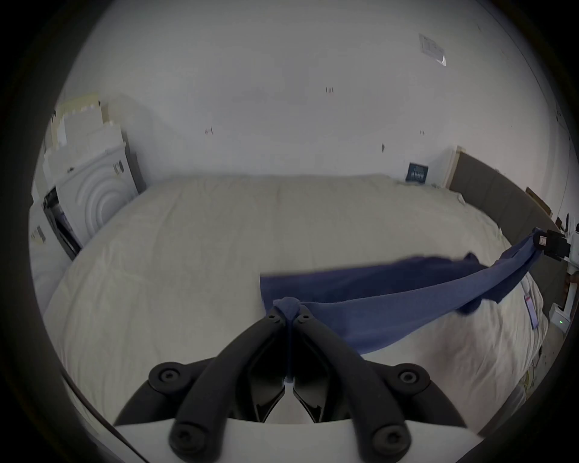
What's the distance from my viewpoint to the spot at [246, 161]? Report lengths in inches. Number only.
35.0
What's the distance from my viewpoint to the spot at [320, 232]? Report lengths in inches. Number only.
18.2
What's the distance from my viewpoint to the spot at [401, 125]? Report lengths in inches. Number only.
28.1
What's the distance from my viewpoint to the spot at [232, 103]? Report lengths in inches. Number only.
27.0
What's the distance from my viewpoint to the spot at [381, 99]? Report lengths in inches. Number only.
25.3
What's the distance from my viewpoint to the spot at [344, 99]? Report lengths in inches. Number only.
26.3
